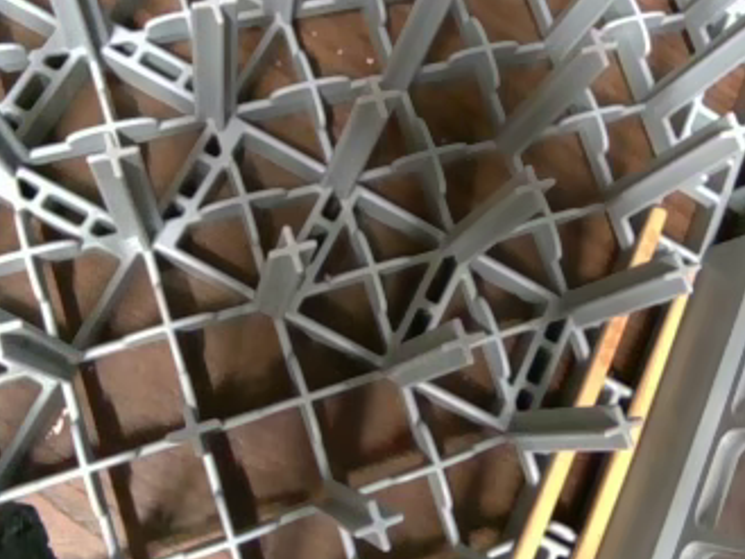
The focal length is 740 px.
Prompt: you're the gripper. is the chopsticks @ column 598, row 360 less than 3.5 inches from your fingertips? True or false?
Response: False

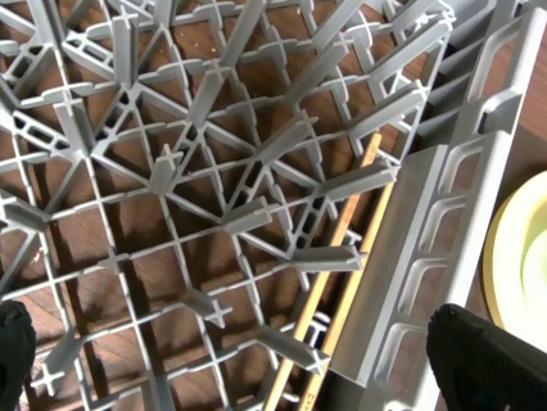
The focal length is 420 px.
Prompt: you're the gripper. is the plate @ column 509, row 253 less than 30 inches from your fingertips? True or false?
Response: True

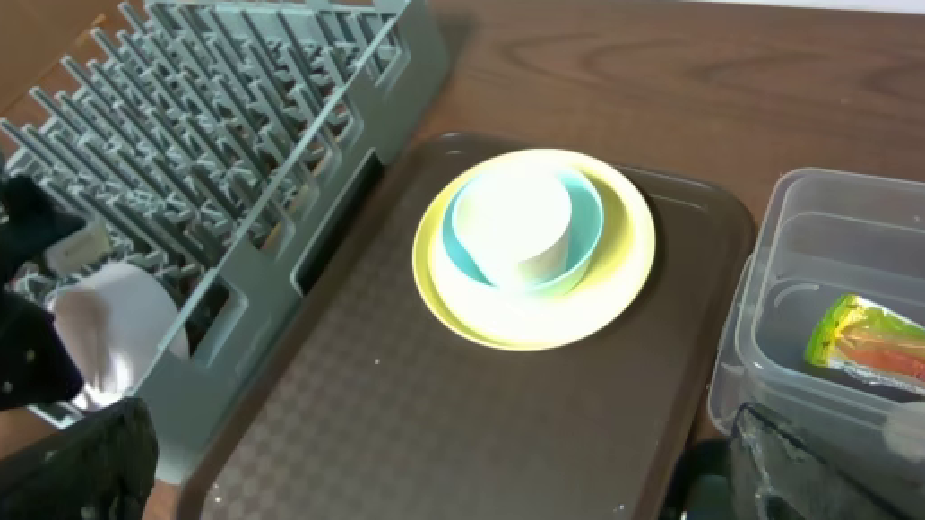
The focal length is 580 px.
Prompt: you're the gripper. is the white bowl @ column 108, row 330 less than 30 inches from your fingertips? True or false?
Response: True

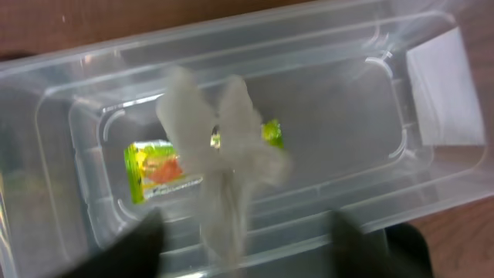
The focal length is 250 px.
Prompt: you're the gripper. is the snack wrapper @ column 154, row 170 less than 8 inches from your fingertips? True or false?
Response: True

